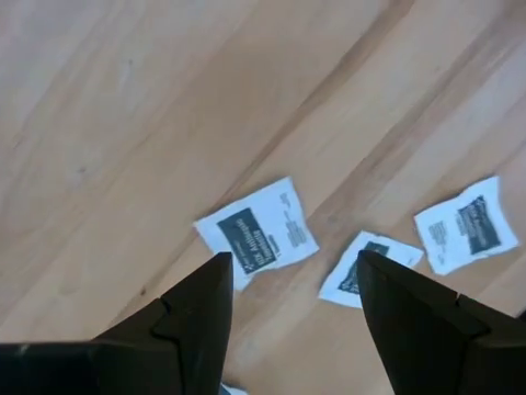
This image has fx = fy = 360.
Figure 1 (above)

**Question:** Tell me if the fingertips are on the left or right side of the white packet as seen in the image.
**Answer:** left

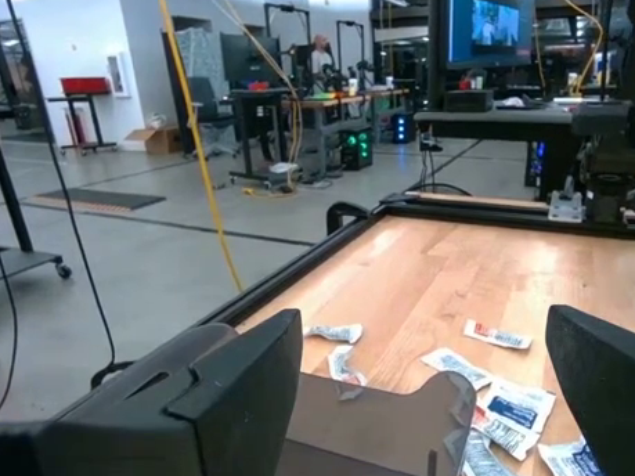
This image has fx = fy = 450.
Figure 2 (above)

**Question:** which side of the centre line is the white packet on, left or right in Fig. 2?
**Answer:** right

